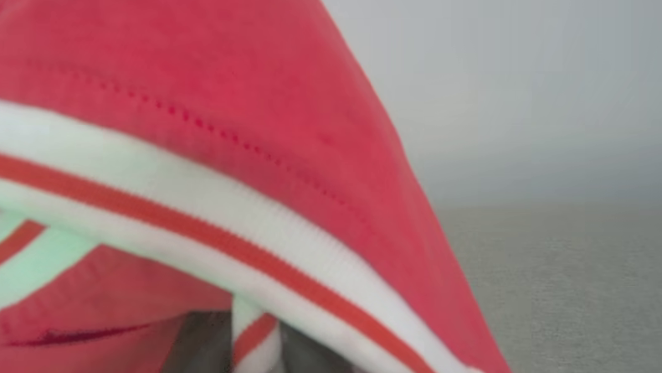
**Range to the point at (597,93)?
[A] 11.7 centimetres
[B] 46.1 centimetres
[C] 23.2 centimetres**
[B] 46.1 centimetres

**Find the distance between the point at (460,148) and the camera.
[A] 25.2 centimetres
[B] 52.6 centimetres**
[B] 52.6 centimetres

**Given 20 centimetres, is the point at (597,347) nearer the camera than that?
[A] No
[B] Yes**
[A] No

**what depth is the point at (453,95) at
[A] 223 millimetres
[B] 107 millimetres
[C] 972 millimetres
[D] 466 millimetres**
[D] 466 millimetres

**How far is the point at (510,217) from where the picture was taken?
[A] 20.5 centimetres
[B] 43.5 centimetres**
[B] 43.5 centimetres

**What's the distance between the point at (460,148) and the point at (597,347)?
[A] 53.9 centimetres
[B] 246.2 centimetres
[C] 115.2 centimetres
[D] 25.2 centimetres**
[D] 25.2 centimetres

